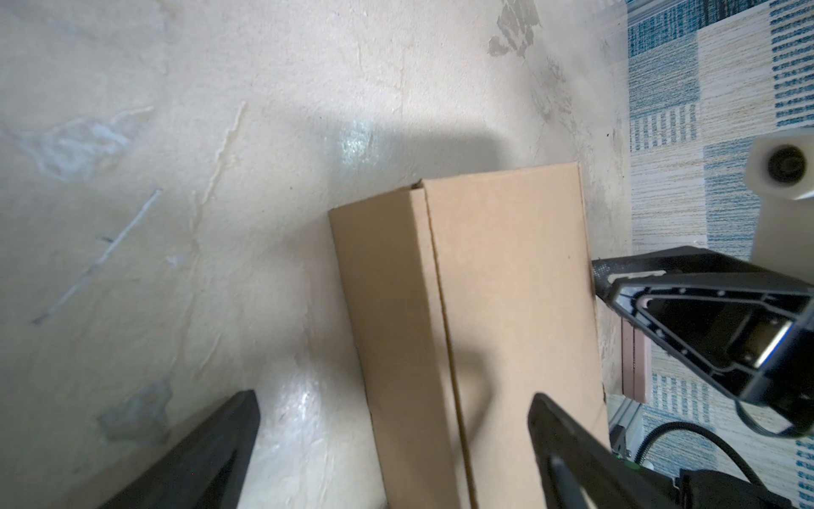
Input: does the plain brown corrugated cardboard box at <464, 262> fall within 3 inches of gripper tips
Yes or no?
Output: Yes
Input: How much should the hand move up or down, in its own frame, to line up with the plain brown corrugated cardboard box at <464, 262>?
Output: 1.6 inches up
